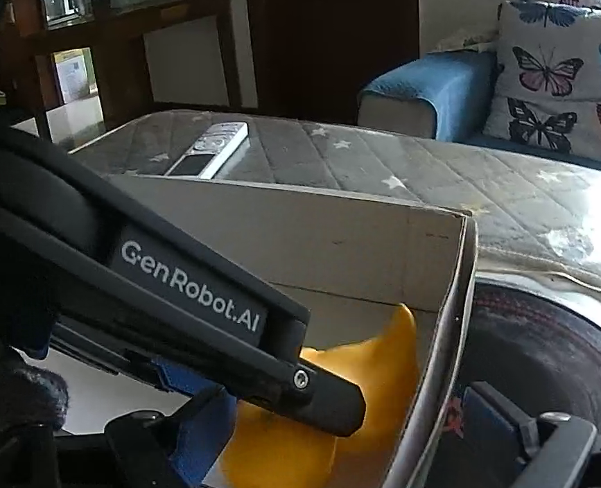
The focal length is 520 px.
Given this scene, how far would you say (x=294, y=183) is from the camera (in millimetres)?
472

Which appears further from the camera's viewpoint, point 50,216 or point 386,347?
point 386,347

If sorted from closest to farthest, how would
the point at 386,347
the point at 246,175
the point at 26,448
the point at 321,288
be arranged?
the point at 26,448 < the point at 386,347 < the point at 321,288 < the point at 246,175

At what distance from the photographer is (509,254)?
1.123 feet

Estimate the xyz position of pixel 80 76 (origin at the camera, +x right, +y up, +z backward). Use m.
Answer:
(-1.716, 1.291, -3.583)

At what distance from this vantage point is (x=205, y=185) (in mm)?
308

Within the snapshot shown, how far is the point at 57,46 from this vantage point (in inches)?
82.85

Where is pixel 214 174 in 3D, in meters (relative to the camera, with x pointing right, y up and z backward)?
(-0.086, 0.069, -0.504)

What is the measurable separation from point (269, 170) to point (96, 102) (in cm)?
346.7

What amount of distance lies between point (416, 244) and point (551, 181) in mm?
242

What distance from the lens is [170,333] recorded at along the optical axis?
96 millimetres

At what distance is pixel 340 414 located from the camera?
15.2 cm

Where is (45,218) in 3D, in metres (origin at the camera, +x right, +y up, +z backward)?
(-0.043, 0.005, -0.078)

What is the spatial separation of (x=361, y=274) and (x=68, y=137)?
321.0 centimetres

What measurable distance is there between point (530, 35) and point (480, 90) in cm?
23.5

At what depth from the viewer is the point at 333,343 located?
0.901 feet

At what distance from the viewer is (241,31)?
7.738 feet

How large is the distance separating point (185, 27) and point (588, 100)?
1.991 meters

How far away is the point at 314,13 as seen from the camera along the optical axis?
228.5cm

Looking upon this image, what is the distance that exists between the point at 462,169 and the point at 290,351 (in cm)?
39.6

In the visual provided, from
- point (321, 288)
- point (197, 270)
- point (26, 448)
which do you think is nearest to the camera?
point (26, 448)

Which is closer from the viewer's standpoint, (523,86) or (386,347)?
(386,347)
